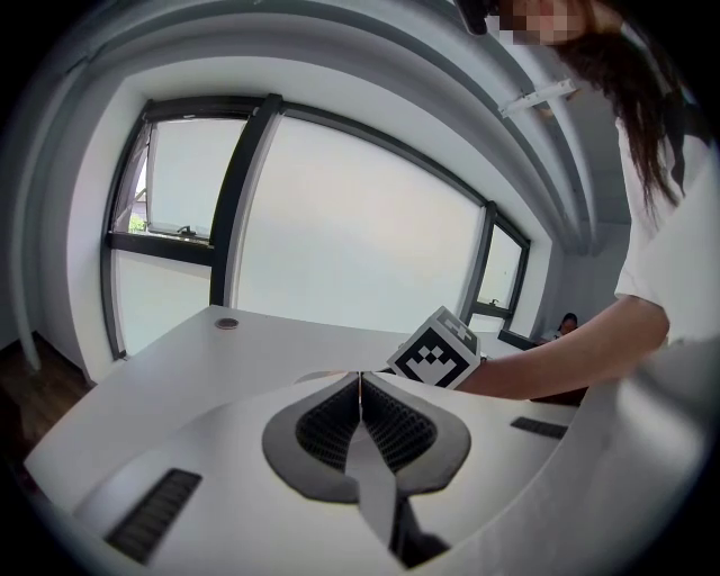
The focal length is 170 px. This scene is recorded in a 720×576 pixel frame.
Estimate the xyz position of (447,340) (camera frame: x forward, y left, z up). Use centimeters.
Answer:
(13.1, -7.3, -4.5)

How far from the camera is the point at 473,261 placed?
1.21 m

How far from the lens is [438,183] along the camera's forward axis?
997mm

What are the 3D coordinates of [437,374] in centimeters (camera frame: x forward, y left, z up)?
(12.7, -6.5, -7.3)

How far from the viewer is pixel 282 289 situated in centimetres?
85.8

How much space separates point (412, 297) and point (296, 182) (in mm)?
974

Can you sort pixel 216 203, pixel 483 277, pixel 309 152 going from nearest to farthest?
pixel 216 203 → pixel 309 152 → pixel 483 277

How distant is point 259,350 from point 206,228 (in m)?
0.82

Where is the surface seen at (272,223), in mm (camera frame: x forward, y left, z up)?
(772, 443, 325)

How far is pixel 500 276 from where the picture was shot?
53.96 inches

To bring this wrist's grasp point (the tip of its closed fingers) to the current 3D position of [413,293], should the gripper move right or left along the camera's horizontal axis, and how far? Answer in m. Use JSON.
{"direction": "right", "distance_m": 0.346}

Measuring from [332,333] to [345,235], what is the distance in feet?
1.88

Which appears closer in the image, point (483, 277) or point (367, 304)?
point (367, 304)

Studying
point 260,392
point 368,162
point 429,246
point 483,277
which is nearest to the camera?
point 260,392

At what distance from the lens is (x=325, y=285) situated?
92.1 centimetres

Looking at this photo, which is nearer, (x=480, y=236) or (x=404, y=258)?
(x=404, y=258)

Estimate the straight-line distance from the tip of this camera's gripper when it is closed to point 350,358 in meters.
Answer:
0.32

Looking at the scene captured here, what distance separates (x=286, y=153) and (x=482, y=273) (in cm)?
154.7

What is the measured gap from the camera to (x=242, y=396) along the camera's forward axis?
0.20m

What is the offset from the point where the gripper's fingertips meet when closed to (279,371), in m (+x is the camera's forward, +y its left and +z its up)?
(0.177, 0.162, -0.108)

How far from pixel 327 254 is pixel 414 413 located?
0.88 m

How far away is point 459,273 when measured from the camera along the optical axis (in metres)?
1.21

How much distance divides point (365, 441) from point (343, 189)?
0.99 meters

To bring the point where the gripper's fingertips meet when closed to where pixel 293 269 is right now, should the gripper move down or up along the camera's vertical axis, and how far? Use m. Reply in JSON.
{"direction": "up", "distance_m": 0.148}

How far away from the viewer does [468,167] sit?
0.83 metres

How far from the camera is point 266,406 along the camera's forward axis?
63mm
